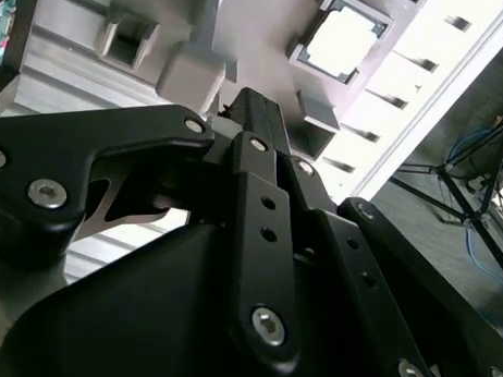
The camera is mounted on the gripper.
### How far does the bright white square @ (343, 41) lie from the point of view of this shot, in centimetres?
33.1

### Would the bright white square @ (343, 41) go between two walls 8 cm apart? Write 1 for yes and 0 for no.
1

